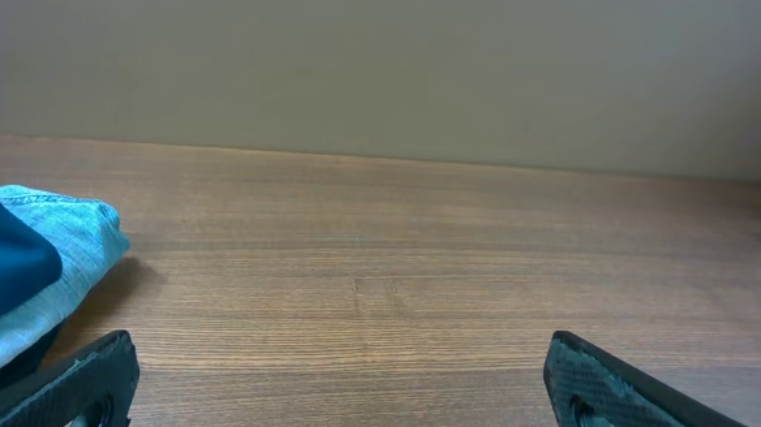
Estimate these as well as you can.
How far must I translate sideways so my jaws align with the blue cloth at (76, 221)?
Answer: 19.6 cm to the left, more or less.
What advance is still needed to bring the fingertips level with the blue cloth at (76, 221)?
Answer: That'd be 19.7 cm.
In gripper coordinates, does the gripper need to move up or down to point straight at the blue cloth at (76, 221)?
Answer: Move the gripper down.
